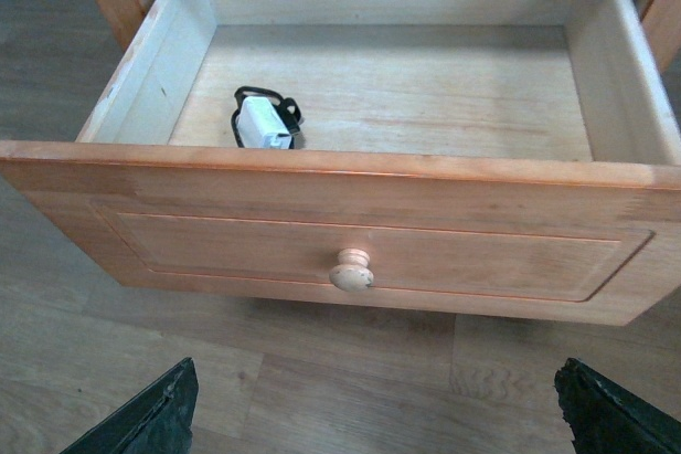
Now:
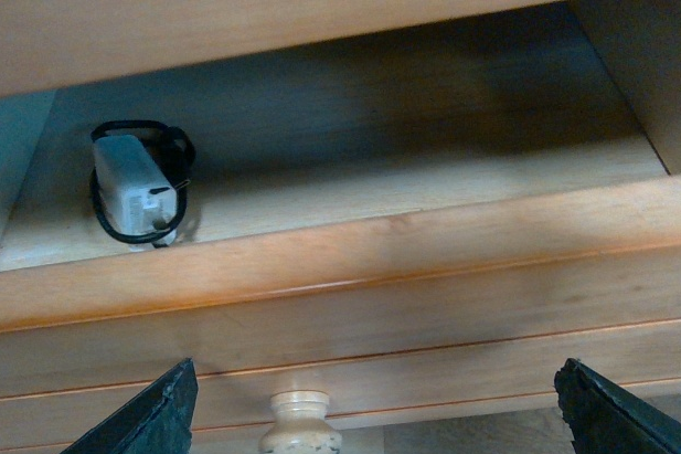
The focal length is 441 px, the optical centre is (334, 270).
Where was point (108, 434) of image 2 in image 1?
on the gripper
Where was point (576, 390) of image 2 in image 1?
on the gripper
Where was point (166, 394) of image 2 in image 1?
on the gripper
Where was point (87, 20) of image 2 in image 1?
out of view
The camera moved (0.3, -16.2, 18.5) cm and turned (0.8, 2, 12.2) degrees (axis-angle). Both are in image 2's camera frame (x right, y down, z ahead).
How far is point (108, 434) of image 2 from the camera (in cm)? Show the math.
In image 1: it moves with the camera, so can't triangulate
Depth ≈ 7.3 cm
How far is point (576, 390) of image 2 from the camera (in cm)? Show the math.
In image 1: it moves with the camera, so can't triangulate
Depth ≈ 9.1 cm
